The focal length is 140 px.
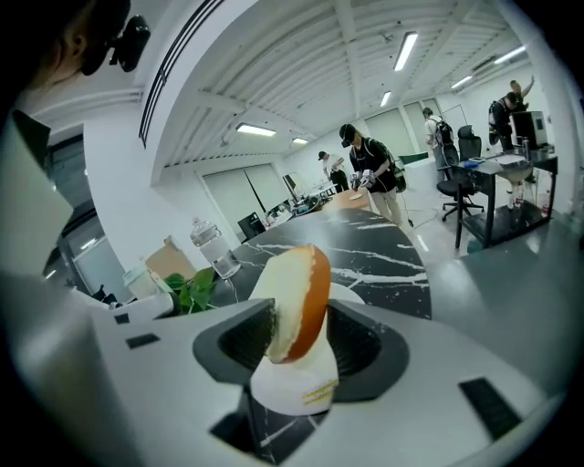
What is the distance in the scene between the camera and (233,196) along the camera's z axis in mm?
3834

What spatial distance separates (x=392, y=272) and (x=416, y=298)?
48 millimetres

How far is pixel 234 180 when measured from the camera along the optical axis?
155.51 inches

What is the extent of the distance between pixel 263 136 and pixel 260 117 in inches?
40.96

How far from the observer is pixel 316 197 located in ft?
5.895

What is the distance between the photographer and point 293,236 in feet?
1.465

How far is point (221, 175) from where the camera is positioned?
357.8cm

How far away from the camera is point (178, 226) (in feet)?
7.639

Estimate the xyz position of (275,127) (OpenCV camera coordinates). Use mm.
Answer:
(-565, -2860, 3219)

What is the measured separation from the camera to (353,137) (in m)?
1.215

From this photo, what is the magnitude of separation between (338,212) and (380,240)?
253 millimetres

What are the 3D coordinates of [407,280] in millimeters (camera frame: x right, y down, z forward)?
(126, 55, 126)

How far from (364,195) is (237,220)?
11.314 feet

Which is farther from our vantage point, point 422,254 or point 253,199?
point 253,199

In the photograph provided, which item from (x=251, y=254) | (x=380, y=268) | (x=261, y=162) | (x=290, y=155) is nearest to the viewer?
(x=380, y=268)

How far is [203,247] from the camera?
35.0 centimetres

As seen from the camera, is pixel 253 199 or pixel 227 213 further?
pixel 253 199
